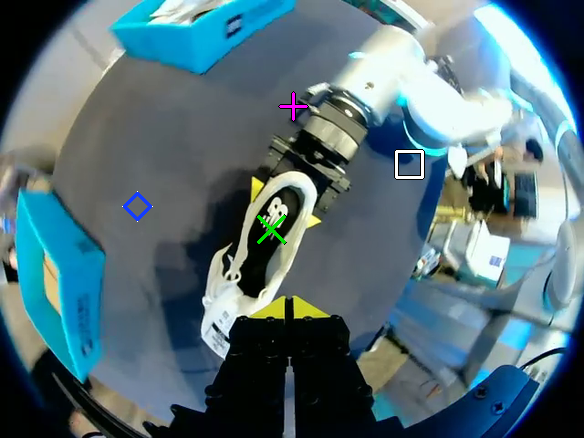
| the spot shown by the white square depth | 39 cm |
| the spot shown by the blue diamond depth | 27 cm |
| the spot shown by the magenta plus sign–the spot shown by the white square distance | 30 cm |
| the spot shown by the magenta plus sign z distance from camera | 32 cm |
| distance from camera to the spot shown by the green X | 29 cm |
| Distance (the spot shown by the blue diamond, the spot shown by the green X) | 25 cm |
